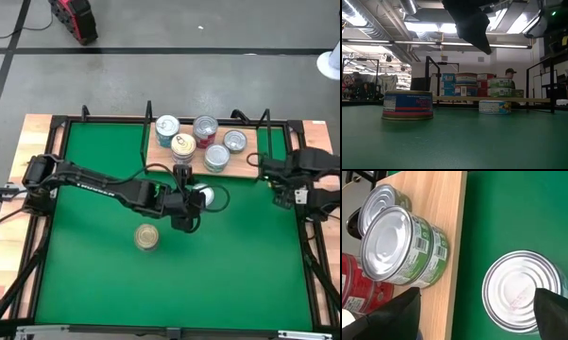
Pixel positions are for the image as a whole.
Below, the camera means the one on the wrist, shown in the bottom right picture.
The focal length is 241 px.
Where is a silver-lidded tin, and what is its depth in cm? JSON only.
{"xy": [521, 291], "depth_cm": 23.7}
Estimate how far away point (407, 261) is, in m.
0.240
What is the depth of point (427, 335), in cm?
27.3
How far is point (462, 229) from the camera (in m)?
0.344
